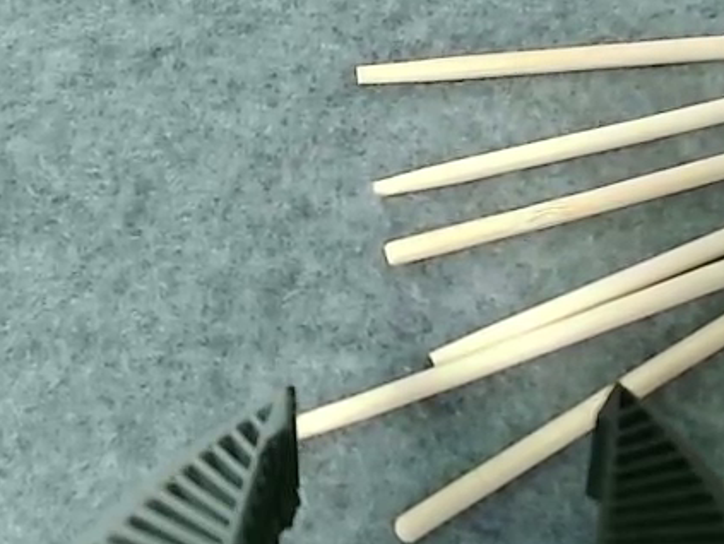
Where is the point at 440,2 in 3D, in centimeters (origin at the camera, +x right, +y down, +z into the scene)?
(1.8, -6.2, 17.9)

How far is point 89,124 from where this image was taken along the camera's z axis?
0.17m

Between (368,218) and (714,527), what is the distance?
94 mm

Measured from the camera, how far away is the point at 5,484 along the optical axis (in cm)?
16.1

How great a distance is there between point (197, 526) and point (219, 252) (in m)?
0.08

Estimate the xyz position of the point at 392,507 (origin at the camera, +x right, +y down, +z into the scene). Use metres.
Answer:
(0.006, 0.047, 0.155)

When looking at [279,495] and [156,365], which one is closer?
[279,495]

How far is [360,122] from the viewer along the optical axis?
6.80 inches

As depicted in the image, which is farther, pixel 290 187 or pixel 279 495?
pixel 290 187

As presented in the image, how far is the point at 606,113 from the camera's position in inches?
6.83

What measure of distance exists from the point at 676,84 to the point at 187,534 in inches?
5.63

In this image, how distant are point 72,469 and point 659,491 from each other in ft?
0.38

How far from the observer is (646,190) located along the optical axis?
0.554 feet

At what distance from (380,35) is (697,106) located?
0.07 m

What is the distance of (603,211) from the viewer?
0.17 meters

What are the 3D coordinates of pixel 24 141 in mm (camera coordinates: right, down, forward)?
(-75, -29, 174)

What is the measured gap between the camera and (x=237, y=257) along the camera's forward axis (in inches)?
6.61

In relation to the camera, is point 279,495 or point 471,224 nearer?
point 279,495

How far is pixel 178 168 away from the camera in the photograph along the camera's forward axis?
0.562ft

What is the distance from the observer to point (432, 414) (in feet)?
0.52
